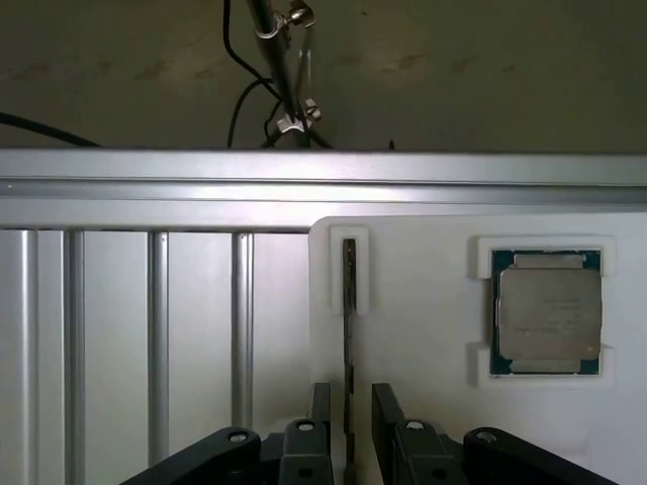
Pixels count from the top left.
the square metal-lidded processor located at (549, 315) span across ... 1.7 in
